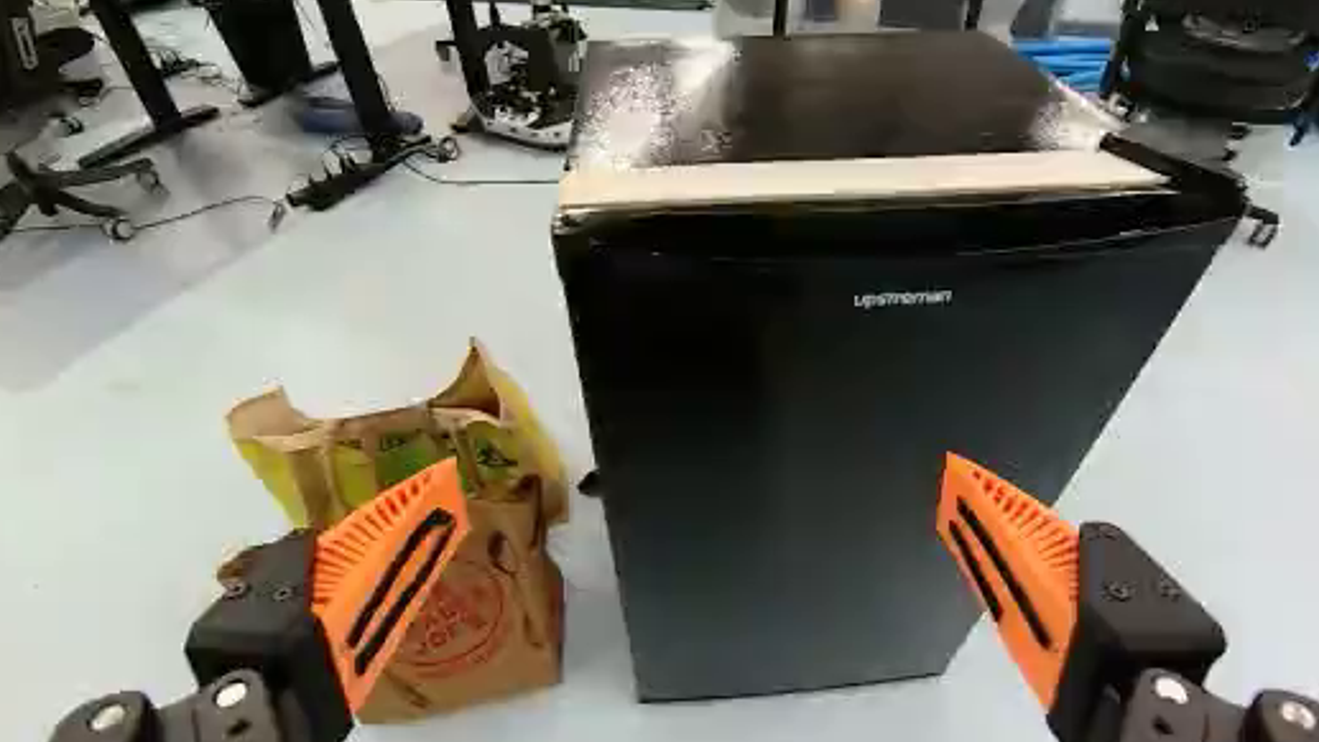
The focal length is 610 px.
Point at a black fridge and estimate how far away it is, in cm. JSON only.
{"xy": [838, 421], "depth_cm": 48.7}
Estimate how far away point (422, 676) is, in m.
0.804
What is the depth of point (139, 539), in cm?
104.8
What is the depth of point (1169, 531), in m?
1.058
